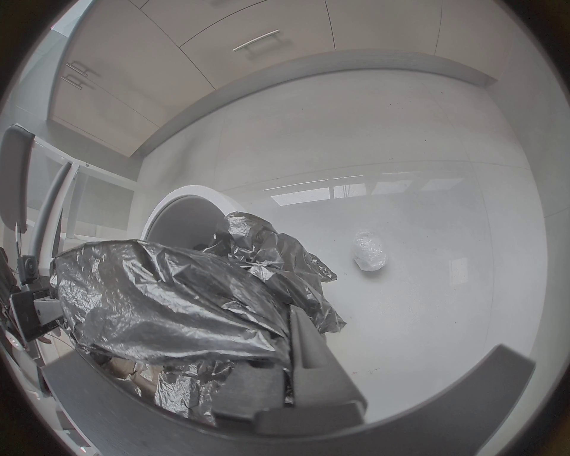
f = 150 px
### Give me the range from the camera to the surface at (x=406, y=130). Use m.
Around 0.305 m.

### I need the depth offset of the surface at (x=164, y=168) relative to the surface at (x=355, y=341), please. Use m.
Around 0.359 m.

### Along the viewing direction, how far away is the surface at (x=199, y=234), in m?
Around 0.212 m.

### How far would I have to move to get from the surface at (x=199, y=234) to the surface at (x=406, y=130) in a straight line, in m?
Around 0.544 m.

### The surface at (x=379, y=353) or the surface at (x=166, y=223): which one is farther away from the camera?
The surface at (x=379, y=353).

